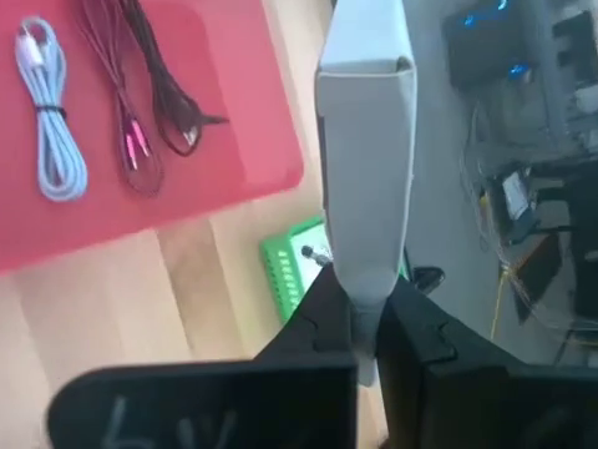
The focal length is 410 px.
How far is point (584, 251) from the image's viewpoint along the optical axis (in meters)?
3.72

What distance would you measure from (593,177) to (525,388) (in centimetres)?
372.7

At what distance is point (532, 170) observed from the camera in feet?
10.20

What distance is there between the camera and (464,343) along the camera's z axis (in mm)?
66

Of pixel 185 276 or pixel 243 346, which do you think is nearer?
pixel 185 276

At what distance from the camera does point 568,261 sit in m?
4.03

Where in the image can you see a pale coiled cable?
(49, 119)

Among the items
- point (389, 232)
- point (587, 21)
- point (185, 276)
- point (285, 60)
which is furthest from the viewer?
point (587, 21)

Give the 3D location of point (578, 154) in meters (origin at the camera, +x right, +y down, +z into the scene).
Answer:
(2.099, -0.529, 2.910)

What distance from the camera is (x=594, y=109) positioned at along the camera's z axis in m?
2.48

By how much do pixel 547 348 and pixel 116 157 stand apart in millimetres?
4119

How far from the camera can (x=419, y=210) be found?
222.5 cm

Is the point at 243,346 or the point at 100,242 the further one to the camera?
the point at 243,346

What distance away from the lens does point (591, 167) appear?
292.8 centimetres

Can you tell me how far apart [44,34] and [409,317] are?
29.2cm

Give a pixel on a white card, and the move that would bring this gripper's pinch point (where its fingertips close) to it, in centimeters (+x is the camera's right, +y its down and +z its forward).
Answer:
(363, 164), offset (-0.6, -2.8, -4.3)

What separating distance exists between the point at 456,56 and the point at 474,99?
353mm

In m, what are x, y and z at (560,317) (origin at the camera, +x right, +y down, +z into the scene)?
(2.537, 0.901, 3.788)

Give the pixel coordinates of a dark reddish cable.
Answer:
(121, 90)

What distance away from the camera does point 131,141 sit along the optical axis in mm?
297
